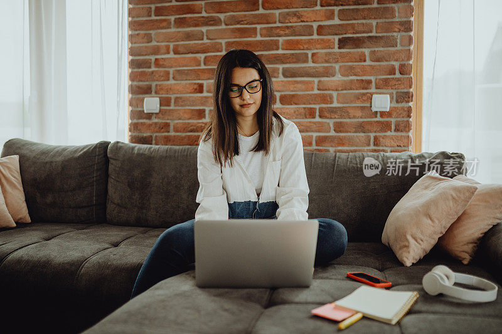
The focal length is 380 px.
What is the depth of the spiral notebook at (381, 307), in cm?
96.1
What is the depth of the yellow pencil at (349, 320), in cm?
86.5
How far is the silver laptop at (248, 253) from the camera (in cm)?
103.2
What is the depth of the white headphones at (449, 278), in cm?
106.3
